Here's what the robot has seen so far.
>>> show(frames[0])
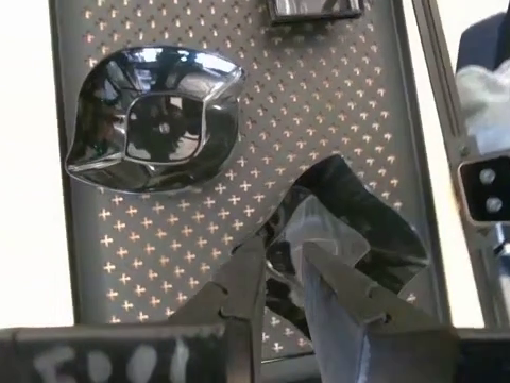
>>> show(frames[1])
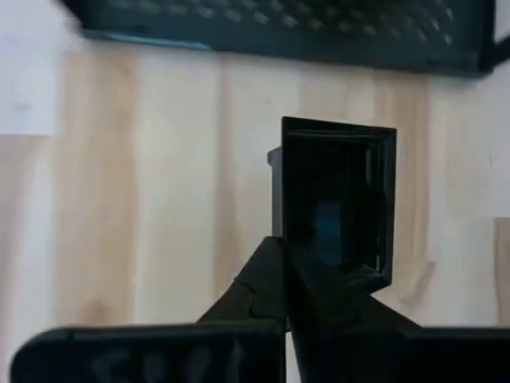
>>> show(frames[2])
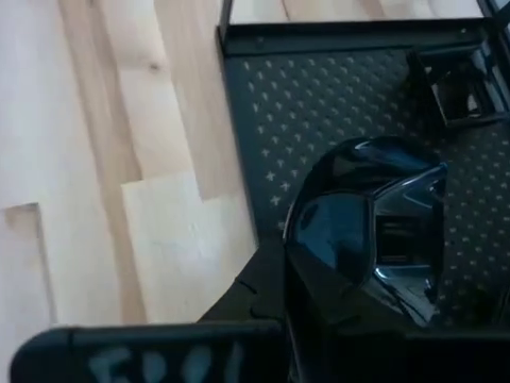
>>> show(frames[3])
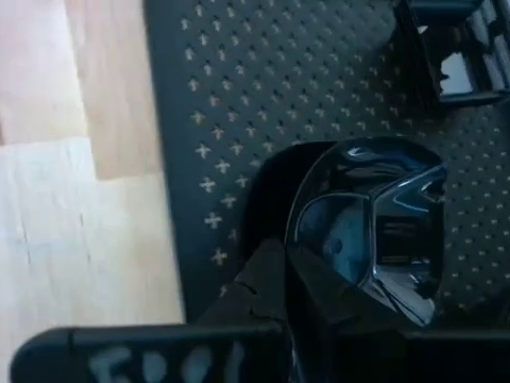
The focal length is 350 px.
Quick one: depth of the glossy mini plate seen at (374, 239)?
13 cm
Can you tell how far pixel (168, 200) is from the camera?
15 cm
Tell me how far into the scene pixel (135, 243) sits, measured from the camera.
14 cm
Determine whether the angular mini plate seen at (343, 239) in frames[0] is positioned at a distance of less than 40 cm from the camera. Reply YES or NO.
YES
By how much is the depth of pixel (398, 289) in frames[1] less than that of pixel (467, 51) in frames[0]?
46 cm
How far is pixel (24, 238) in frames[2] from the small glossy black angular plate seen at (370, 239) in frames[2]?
17 cm
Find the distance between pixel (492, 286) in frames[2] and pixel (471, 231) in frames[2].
4 cm
